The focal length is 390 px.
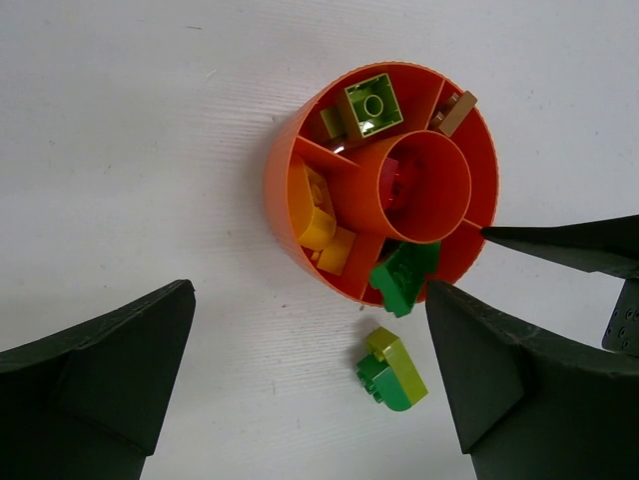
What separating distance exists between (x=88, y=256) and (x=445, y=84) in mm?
262

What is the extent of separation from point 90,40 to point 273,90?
0.124 meters

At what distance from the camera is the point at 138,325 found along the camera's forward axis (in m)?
0.106

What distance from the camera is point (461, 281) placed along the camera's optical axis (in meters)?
0.379

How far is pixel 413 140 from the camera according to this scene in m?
0.223

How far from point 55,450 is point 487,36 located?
16.52 inches

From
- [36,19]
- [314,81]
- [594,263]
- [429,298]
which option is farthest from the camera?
[314,81]

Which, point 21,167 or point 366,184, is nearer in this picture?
point 366,184

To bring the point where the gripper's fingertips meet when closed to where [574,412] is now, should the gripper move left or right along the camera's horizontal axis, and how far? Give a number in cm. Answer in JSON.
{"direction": "right", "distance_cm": 4.7}

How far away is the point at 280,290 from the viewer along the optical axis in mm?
317

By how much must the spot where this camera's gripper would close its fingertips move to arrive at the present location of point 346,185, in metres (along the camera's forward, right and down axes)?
(0.088, 0.021, -0.053)

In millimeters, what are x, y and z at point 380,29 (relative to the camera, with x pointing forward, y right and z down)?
(321, 48, -179)

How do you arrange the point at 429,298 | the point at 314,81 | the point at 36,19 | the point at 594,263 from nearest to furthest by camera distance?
the point at 429,298
the point at 594,263
the point at 36,19
the point at 314,81

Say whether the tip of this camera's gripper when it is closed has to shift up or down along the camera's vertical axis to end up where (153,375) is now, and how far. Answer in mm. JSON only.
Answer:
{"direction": "down", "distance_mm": 22}

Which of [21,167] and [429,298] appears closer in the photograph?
[429,298]

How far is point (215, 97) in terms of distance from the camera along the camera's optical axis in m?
0.283

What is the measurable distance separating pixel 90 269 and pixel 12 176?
0.244 feet

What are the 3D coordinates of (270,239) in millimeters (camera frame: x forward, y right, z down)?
(310, -41, -5)

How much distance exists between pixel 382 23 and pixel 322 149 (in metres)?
0.175

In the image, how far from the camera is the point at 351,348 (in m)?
0.347

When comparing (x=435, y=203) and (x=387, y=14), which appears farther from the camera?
(x=387, y=14)

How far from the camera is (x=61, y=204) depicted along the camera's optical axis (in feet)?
0.848

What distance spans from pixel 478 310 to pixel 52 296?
10.84 inches

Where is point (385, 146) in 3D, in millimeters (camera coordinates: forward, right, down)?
(211, 34, -53)

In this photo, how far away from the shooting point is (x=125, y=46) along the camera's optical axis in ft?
0.854

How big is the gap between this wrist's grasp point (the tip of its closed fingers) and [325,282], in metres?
0.076

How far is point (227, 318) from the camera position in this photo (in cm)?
30.5
